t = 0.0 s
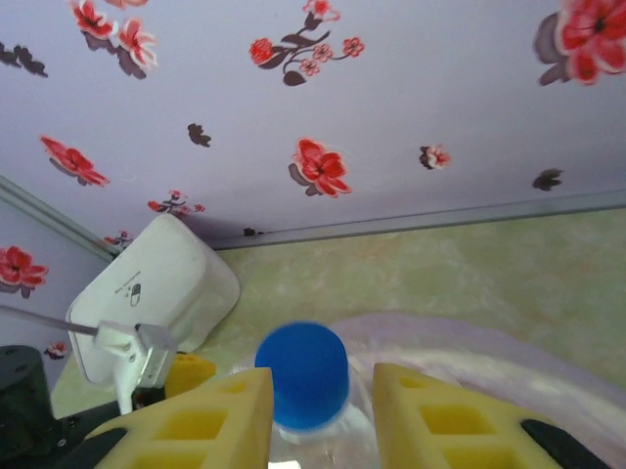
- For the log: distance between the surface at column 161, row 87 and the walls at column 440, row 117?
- roughly 33.8 centimetres
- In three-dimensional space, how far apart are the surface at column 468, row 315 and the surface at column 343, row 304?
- My estimate is 16.6 centimetres.
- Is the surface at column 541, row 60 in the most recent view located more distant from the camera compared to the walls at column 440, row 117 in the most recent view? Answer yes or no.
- No
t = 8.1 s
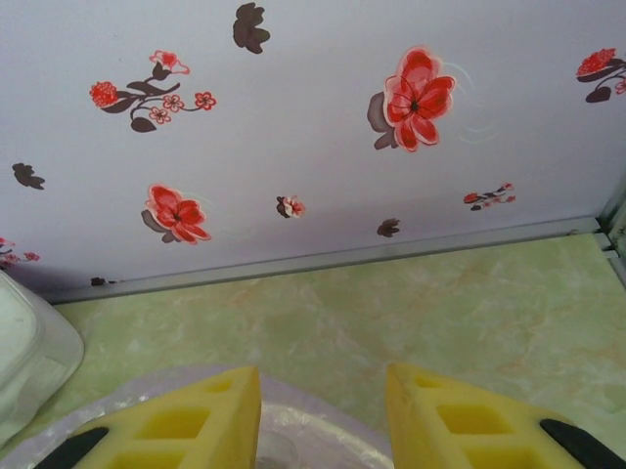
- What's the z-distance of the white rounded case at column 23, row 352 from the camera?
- It's 45.9 centimetres away.
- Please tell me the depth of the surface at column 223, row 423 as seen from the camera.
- Its depth is about 6.6 centimetres.
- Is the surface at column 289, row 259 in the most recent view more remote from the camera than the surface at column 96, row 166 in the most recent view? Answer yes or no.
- Yes
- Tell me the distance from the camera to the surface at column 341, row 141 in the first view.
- Maybe 49.1 centimetres.
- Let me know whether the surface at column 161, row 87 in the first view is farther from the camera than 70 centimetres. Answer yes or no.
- No
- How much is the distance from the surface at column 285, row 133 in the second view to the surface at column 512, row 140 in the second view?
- I'd say 25.7 centimetres.
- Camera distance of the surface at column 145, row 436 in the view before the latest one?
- Around 6.1 centimetres.
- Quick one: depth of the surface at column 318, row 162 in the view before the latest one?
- 53.0 centimetres from the camera.
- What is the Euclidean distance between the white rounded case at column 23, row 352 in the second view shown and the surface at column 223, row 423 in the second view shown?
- About 53.0 centimetres, straight-line.
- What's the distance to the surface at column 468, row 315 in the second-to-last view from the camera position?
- Maybe 45.3 centimetres.
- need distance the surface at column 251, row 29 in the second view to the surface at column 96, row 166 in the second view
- approx 25.2 centimetres
